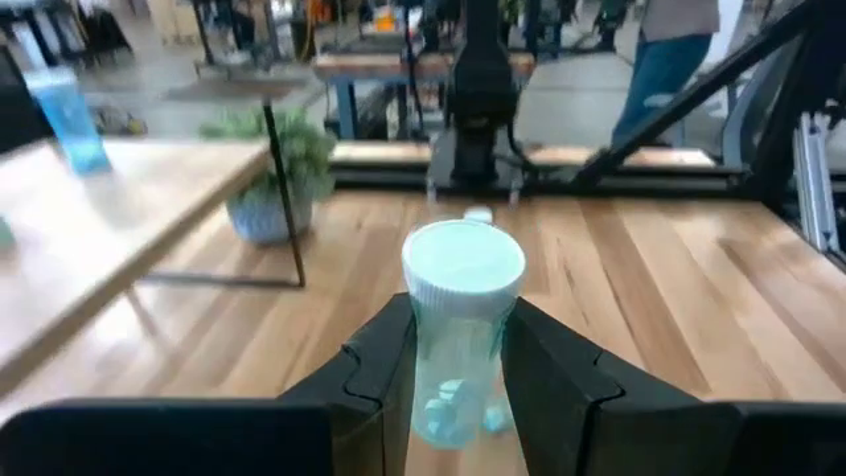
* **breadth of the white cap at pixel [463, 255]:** 26 mm
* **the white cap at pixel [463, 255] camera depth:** 95 mm
